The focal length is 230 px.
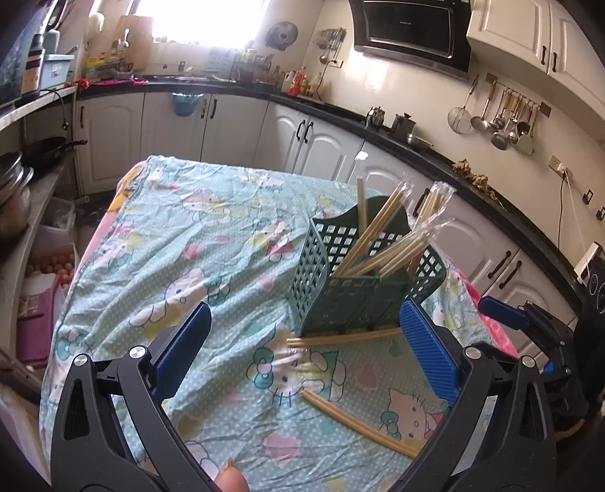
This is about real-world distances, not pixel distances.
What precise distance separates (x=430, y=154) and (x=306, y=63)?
144.0cm

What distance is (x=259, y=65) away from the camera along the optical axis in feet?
4.979

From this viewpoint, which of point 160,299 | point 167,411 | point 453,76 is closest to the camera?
point 167,411

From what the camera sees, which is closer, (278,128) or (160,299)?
(160,299)

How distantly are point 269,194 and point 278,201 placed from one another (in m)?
0.036

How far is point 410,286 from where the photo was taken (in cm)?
25.1

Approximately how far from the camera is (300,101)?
1.226 m

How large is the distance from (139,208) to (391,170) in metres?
0.885

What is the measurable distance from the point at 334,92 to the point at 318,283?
188.9cm

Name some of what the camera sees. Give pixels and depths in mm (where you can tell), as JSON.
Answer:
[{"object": "black counter", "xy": [378, 129]}, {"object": "teal cartoon-cat cloth", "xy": [182, 242], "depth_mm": 317}, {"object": "green lattice utensil basket", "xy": [363, 280], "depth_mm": 222}]

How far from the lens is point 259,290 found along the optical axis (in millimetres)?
293

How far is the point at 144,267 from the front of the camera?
0.258 m

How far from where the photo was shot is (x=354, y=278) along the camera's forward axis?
0.216 meters

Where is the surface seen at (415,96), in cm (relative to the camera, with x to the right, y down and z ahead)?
(72.6, -92.9, 115.5)

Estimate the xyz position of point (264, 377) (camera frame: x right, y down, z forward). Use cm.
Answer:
(-3.9, 14.0, 20.9)

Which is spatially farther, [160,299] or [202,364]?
[160,299]

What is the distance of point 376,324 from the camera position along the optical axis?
0.294 metres

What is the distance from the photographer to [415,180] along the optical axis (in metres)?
0.812
